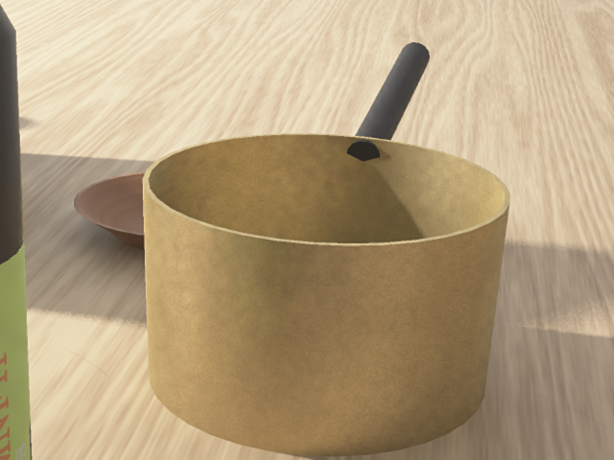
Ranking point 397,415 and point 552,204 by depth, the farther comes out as point 552,204.
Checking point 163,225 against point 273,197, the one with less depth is point 163,225.
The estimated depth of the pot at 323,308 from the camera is 59.0 cm.
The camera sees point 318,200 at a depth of 77.6 cm.
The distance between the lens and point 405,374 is 61.3 cm.
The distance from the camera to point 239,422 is 62.3 cm.
